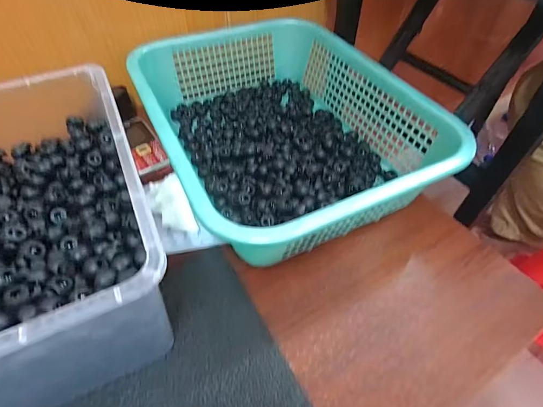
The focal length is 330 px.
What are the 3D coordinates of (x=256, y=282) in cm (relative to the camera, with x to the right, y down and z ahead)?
(-1.6, 8.1, 34.1)

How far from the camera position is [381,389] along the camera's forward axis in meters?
0.292

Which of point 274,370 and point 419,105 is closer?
point 274,370

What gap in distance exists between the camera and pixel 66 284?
0.246m

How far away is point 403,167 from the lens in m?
0.428

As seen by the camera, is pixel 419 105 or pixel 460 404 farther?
pixel 419 105

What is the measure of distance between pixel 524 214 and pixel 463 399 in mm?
586

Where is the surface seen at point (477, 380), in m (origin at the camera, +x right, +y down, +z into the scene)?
(0.184, 0.158, 0.295)

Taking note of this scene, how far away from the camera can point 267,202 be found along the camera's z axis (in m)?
0.363

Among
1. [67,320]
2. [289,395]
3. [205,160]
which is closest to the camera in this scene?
[67,320]

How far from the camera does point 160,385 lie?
275mm

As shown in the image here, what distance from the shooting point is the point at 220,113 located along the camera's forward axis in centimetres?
51.4

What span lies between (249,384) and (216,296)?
8.8cm

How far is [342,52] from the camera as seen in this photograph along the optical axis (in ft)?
1.580

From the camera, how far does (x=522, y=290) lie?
1.115ft

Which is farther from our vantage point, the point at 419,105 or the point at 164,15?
the point at 164,15

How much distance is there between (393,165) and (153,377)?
1.196 ft

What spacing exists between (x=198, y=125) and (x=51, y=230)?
0.266 metres

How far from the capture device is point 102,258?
0.866 ft

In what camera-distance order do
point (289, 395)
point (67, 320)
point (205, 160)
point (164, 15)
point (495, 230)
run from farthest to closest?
point (495, 230)
point (164, 15)
point (205, 160)
point (289, 395)
point (67, 320)

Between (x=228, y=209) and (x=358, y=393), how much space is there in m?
0.218

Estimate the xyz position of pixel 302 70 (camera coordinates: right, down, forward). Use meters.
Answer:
(0.053, -0.227, 0.566)

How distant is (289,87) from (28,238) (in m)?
0.439
